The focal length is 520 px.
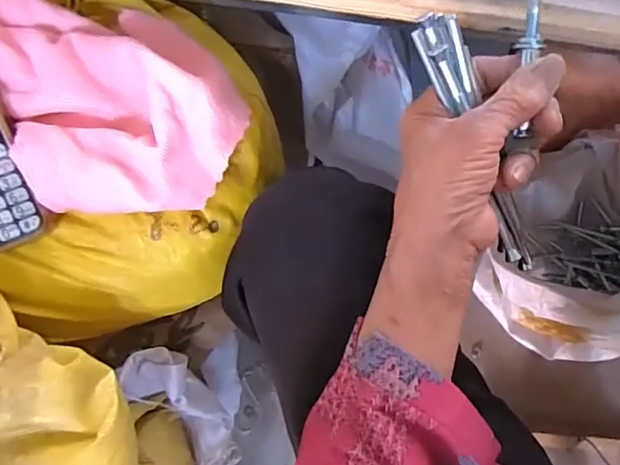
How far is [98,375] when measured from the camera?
40.1cm

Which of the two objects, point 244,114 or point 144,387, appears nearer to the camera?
point 244,114

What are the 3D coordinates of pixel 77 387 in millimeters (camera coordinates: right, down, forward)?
(-157, 109, 387)

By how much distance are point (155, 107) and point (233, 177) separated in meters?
0.076

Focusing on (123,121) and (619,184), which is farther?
(619,184)

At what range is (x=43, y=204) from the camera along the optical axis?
0.404 metres

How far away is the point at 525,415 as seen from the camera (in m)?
0.739

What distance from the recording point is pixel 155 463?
1.629 ft

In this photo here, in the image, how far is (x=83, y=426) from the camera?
391mm

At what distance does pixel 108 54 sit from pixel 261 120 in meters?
0.114

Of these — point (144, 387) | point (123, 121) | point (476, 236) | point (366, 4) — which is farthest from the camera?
point (144, 387)

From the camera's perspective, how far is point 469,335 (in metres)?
0.750

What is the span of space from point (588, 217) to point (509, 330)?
193 mm

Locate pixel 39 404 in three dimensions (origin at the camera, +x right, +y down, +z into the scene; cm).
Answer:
(-17.6, 11.6, 37.6)

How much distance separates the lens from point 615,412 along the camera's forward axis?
2.241 ft

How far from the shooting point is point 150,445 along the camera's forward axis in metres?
0.500

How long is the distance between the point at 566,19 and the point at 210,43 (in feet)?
0.921

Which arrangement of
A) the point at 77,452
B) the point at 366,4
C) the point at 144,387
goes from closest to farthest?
the point at 366,4 < the point at 77,452 < the point at 144,387

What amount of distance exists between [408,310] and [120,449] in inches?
9.52

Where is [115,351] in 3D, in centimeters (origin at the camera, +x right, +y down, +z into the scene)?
(-17.3, 11.1, 50.9)

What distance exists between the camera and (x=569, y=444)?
68.0 cm

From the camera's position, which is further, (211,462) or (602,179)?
(602,179)

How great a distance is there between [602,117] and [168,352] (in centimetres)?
62.8
